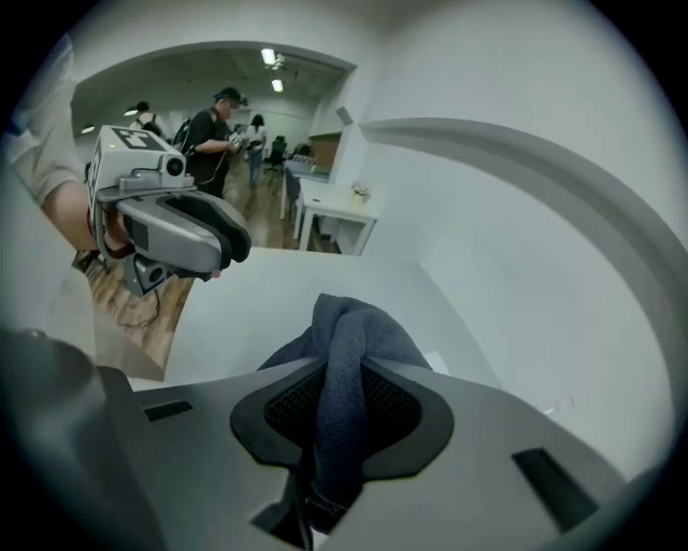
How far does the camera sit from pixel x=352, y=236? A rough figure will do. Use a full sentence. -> The estimated depth of pixel x=352, y=236 from the camera is 1644 mm.
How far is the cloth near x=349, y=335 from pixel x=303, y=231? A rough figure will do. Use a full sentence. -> The estimated distance from pixel x=303, y=231 to the cloth near x=349, y=335 is 1228 mm.
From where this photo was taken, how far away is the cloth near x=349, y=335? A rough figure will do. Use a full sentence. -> The distance between the lens and the cloth near x=349, y=335 is 112 mm.
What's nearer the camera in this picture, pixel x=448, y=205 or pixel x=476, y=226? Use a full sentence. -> Comparing pixel x=448, y=205 and pixel x=476, y=226, the smaller distance from the camera belongs to pixel x=476, y=226.
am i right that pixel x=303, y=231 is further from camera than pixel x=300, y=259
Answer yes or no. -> yes
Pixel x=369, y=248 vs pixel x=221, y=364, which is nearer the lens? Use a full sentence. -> In the comparison between pixel x=369, y=248 and pixel x=221, y=364, the closer to the camera is pixel x=221, y=364.
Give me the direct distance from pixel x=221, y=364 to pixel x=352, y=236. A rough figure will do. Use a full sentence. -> Measured point to point, pixel x=221, y=364 and pixel x=352, y=236 are 1533 mm apart.
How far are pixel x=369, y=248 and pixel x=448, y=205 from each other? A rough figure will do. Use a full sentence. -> From pixel x=369, y=248 to pixel x=448, y=205 it is 785 mm.
